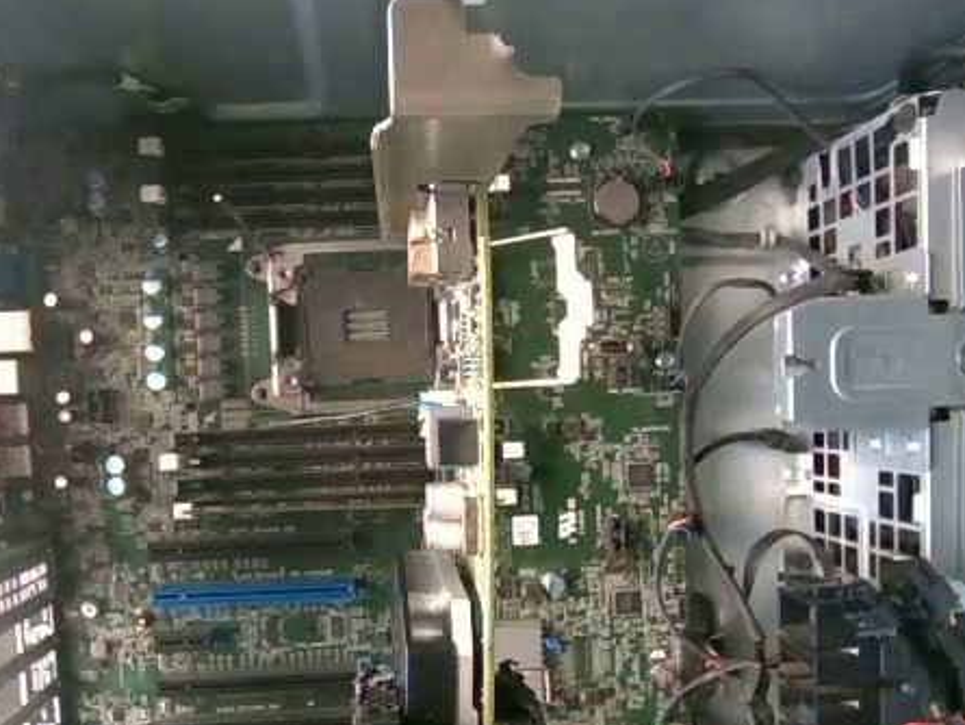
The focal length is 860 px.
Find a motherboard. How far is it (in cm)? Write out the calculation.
Pixel: (269, 413)
Endpoints: (17, 476), (674, 418)
Apparent size = sqrt((674 - 17)^2 + (476 - 418)^2) = 660 px
True size ≈ 29.2 cm
Depth = focal length * true size / apparent size = 860 * 29.2 / 660 = 38.0 cm
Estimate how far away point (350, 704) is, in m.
0.388
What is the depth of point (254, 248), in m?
0.377
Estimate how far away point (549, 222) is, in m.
0.382
